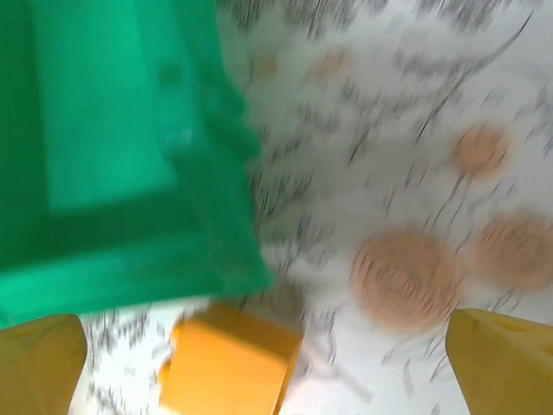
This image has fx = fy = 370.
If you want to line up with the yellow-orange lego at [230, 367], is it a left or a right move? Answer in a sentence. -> To grasp the yellow-orange lego at [230, 367], the jaws have to slide left.
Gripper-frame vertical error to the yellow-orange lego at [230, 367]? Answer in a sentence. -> In the gripper frame, the vertical correction needed to align with the yellow-orange lego at [230, 367] is 3.5 centimeters down.
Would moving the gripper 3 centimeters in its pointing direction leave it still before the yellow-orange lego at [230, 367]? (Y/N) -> N
